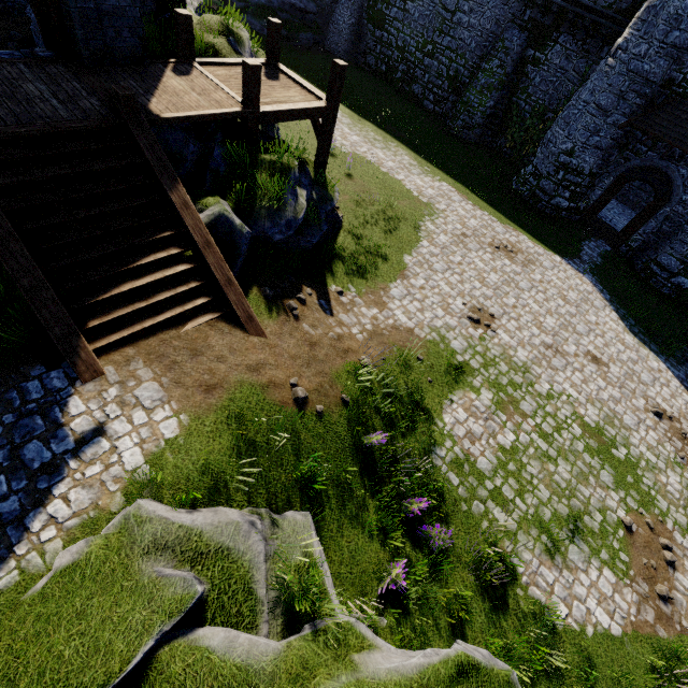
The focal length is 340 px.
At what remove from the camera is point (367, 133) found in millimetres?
19984

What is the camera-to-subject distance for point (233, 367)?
6.97 metres

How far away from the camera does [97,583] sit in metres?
4.16

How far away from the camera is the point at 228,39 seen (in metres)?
11.3

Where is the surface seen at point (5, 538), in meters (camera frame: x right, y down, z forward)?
(-4.40, 2.53, 4.48)

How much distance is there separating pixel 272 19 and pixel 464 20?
61.5ft

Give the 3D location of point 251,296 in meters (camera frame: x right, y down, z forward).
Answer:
(-2.24, -1.15, 8.27)

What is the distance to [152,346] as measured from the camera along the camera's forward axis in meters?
6.61

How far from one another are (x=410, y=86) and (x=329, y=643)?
3274 centimetres

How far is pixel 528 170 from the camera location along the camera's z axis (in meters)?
20.3

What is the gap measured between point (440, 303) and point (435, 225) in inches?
201

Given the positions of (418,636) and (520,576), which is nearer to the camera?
(418,636)

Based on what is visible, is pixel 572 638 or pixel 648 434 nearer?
pixel 572 638

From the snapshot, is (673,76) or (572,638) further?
(673,76)

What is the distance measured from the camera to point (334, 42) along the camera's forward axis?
89.5ft

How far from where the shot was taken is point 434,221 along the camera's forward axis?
15.8 meters

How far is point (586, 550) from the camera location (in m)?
8.39

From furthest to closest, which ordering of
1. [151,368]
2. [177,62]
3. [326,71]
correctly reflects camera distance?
[326,71]
[177,62]
[151,368]

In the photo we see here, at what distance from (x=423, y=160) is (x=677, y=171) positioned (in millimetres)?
12157

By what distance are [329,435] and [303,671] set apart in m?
3.87

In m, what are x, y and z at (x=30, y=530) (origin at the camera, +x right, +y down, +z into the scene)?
(-4.17, 2.48, 4.58)

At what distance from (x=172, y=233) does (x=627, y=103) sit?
70.0 feet

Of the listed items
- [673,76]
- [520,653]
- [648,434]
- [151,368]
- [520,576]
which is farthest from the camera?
[673,76]
